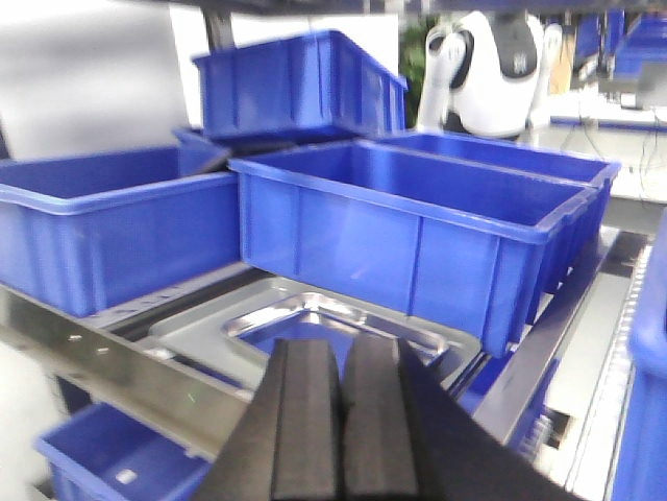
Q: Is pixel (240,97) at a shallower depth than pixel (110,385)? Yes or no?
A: no
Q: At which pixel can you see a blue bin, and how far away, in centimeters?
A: (417,231), 63.0 cm
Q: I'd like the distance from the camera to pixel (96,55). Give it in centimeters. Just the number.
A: 118.7
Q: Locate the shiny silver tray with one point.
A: (314,325)
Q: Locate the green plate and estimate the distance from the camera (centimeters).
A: green plate not found
